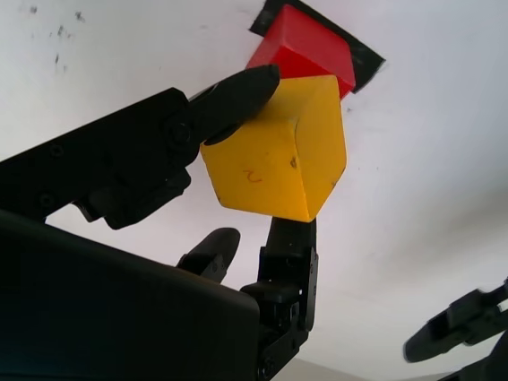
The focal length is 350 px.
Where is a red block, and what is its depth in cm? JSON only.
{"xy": [297, 43], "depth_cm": 18.3}
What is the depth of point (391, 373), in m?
0.807
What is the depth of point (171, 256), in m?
0.481
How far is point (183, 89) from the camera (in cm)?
26.2
